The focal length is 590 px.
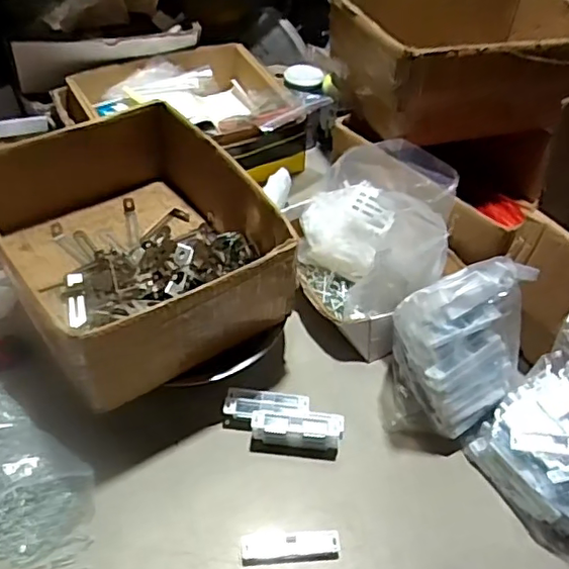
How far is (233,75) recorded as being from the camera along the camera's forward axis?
39.70 inches

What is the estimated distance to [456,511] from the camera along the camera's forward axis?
0.600 meters

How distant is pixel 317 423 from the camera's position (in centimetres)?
62.7

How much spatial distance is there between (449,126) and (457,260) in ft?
0.640

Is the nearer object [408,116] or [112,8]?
[408,116]

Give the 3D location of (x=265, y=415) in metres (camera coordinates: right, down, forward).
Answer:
(-0.021, 0.141, 0.629)

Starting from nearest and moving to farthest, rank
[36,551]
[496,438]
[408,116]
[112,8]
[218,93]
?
[36,551], [496,438], [408,116], [112,8], [218,93]

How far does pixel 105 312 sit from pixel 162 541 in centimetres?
24.0

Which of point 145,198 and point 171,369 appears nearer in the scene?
point 171,369

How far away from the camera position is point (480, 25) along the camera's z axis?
3.154 feet

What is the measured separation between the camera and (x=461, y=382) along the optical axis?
61.2 cm

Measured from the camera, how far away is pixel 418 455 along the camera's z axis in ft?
2.095

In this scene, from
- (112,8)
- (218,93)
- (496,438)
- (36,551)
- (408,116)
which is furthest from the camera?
(218,93)

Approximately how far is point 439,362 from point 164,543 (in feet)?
1.070

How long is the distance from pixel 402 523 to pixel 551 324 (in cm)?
27.7

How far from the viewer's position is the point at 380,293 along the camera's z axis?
2.434 feet

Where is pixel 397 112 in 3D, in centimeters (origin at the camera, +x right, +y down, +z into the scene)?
(14.6, -22.0, 77.5)

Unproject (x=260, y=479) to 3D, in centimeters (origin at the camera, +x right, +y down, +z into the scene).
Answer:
(-2.5, 20.6, 61.3)

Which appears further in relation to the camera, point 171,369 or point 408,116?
point 408,116

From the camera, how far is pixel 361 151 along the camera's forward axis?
81.9 centimetres

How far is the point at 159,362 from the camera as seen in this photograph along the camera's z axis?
22.61 inches

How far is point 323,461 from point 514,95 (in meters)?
0.558

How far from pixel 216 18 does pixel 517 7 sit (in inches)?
19.81
